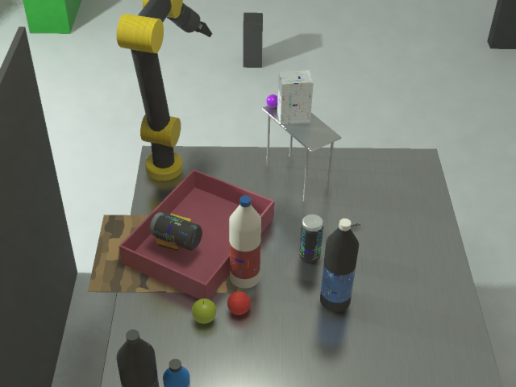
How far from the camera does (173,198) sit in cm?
242.6

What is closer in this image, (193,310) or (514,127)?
(193,310)

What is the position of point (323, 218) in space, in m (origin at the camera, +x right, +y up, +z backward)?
(0.210, -0.081, -2.440)

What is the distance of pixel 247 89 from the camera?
4165mm

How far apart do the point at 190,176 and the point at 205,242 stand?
9.81 inches

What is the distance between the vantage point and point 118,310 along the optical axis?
2153mm

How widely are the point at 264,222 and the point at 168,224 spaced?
311 mm

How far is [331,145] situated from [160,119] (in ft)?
1.793

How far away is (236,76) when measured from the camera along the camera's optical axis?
13.945 feet

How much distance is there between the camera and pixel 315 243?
223.9cm

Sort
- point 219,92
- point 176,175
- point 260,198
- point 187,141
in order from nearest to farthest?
point 260,198 → point 176,175 → point 187,141 → point 219,92

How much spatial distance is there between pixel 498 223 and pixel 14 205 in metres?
2.130

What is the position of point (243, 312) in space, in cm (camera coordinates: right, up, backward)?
(-4.1, -33.0, -212.1)

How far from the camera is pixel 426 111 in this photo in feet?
13.246

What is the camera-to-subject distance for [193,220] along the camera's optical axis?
241.8 cm

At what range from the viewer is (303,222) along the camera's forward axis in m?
2.216

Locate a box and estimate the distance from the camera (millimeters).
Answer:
(294, 97), 2352 millimeters

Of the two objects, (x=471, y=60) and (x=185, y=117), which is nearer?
(x=185, y=117)
